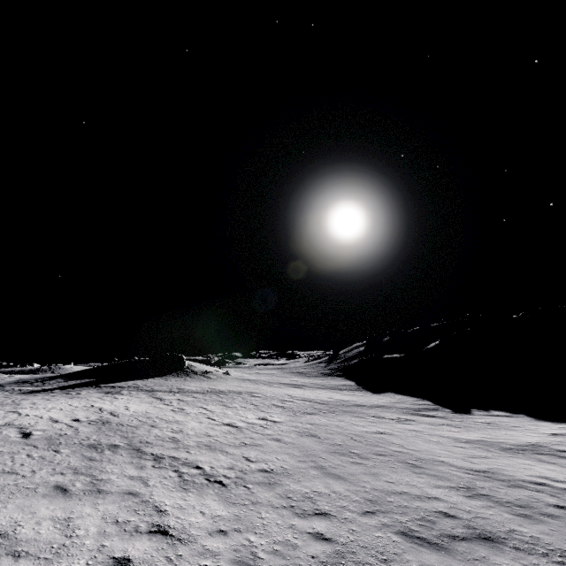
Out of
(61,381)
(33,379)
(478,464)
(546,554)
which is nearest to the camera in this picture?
(546,554)

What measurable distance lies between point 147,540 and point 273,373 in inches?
2399

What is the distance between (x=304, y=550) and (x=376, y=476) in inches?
219

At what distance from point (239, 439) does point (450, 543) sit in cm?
971

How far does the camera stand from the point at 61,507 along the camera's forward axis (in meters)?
6.90

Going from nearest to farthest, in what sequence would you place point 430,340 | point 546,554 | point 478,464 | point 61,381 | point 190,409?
point 546,554
point 478,464
point 190,409
point 61,381
point 430,340

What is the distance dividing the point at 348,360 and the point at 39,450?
2631 inches

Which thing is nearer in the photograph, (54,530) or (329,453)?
(54,530)

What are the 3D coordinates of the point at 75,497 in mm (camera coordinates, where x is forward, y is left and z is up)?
(7422, 5439, -5624)

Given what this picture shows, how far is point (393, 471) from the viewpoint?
11180mm

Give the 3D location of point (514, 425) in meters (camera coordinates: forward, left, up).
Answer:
(20.62, -16.85, -10.41)

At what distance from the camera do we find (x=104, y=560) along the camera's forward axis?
5.31m

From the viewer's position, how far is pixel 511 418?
890 inches

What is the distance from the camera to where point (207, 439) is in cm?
1362

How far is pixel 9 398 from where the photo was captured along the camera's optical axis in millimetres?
24438

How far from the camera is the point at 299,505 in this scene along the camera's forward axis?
8.09m

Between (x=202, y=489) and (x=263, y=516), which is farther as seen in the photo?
(x=202, y=489)

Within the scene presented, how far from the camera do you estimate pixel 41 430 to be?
13.4 metres

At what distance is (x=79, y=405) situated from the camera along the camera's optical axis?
2028 cm

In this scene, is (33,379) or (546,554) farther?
(33,379)

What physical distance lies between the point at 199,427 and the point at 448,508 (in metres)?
12.2

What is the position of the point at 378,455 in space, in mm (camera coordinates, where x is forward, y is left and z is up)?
(12992, -4405, -7937)

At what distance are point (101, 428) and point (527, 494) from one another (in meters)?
18.4
